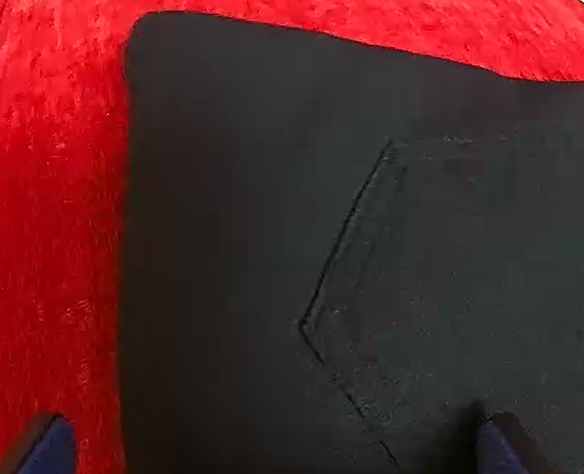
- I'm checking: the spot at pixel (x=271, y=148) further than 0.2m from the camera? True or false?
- False
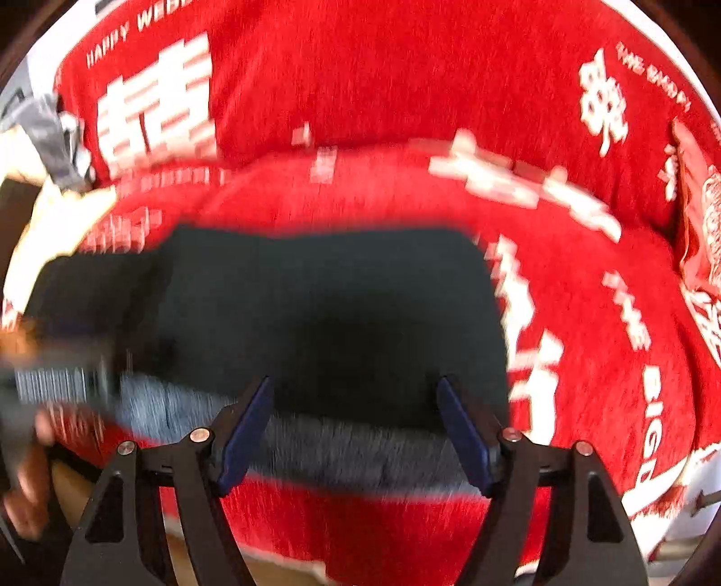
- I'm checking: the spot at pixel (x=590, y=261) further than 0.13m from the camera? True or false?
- True
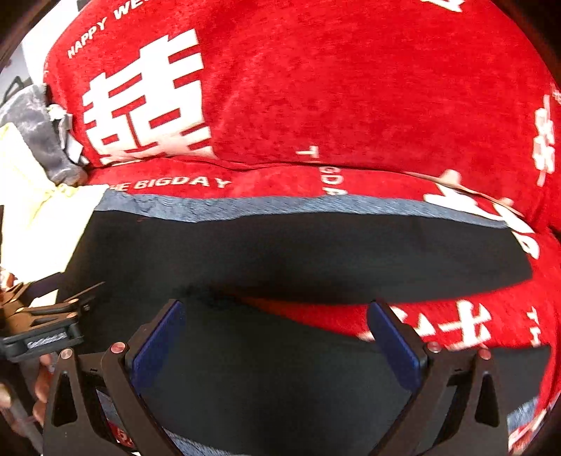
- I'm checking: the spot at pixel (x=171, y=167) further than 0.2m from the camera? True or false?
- True
